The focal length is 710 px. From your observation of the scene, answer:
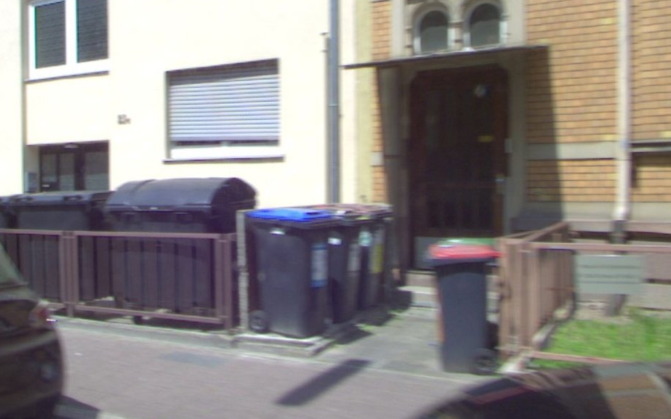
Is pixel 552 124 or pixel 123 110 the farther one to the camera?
pixel 123 110

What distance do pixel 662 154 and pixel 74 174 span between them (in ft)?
28.6

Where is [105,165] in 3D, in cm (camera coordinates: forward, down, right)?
(1148, -72, -383)

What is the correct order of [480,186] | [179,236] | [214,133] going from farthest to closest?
[214,133] → [480,186] → [179,236]

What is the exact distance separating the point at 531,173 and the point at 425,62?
1.78m

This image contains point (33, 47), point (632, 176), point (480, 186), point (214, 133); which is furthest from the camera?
point (33, 47)

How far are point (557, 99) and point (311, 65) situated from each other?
9.90 feet

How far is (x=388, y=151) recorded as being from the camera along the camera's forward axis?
347 inches

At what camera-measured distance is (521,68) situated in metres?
8.46

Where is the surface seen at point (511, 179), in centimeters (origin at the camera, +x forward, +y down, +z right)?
(869, -34, 197)

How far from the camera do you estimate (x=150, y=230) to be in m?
6.87

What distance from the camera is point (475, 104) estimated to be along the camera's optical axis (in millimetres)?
8837

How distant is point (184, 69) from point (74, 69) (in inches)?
96.3

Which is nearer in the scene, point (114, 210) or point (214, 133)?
point (114, 210)

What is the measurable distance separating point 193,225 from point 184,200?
271 mm

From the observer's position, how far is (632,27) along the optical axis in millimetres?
7948

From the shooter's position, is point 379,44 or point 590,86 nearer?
point 590,86

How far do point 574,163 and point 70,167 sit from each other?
8.06 meters

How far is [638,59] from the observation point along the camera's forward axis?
8.01 meters

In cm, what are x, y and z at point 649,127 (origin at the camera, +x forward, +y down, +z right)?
(792, -81, 313)

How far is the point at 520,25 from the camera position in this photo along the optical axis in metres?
8.44

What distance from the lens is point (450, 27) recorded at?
8993 millimetres

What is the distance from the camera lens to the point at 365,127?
921 centimetres
